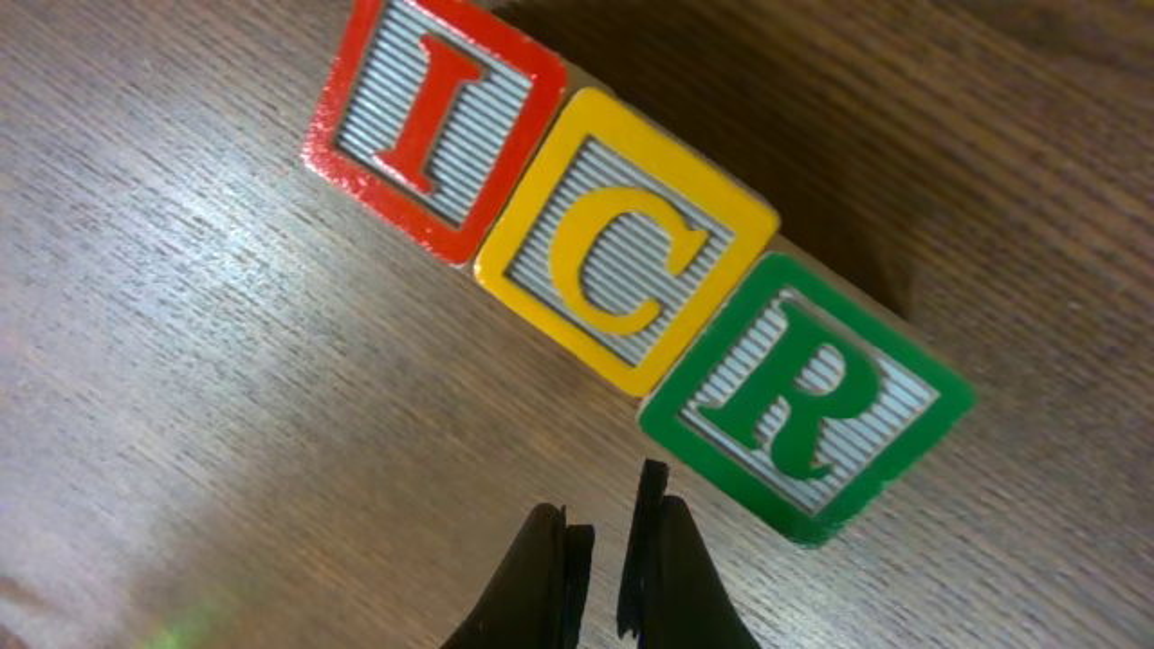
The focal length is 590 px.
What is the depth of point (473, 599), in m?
0.13
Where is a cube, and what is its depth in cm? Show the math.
Location: (806, 402)
Edges: (708, 327), (893, 477)
Size in the image = √((893 - 708)² + (477 - 327)²) = 238 px
Real size ≈ 3.0 cm
Depth = focal length · real size / size in the image = 590 · 3.0 / 238 = 7.4 cm
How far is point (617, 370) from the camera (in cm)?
7.8
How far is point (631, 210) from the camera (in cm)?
7.3
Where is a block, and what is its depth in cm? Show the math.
Location: (631, 235)
Edges: (524, 175), (714, 310)
Size in the image = √((714 - 524)² + (310 - 175)²) = 233 px
Real size ≈ 2.9 cm
Depth = focal length · real size / size in the image = 590 · 2.9 / 233 = 7.3 cm
